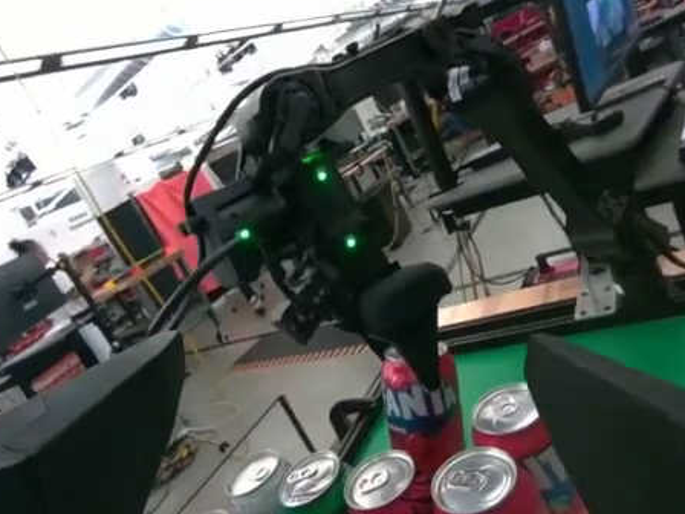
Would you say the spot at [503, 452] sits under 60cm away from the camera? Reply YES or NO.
YES
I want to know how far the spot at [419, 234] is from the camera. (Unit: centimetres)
465.5cm
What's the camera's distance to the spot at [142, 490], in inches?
3.3in
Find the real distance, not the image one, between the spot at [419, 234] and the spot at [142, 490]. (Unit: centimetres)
463.8cm
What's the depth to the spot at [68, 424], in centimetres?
6.2cm
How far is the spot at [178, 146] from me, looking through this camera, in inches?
196.1in
